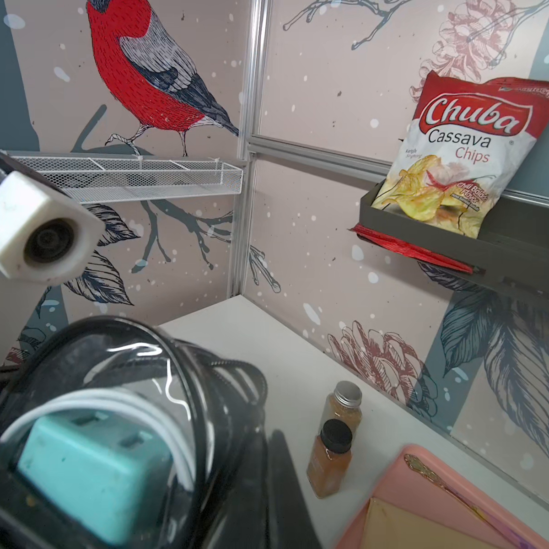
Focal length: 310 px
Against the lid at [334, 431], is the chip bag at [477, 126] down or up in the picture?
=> up
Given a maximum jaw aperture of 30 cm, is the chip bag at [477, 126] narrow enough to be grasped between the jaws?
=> yes
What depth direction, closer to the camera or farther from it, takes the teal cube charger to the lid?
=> farther
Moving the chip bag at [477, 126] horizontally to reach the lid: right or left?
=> left
